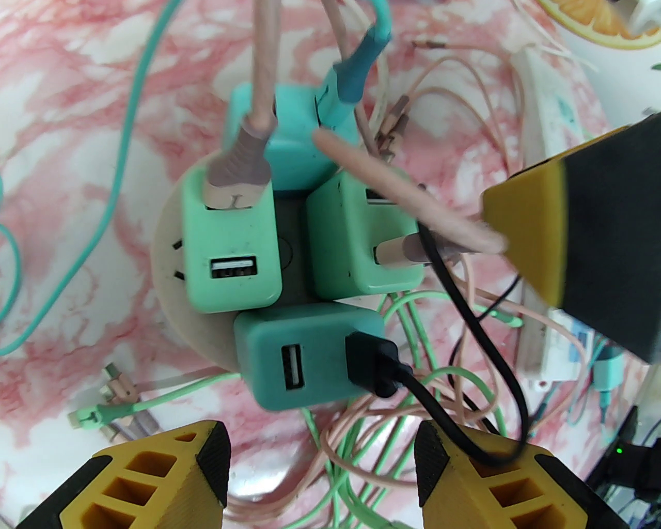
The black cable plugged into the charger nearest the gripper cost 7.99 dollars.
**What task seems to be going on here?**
The gripper seems to be handling USB cables and chargers, perhaps plugging them in or unplugging them.

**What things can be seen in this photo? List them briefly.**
USB charger plugs, cables, a power strip, yellow and black gripper parts, a pink and white marbled surface

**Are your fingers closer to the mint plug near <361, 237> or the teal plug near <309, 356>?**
teal plug

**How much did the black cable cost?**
The black cable cost 7.99 dollars.

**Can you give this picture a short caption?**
Gripper over pastel USB chargers and tangled cables

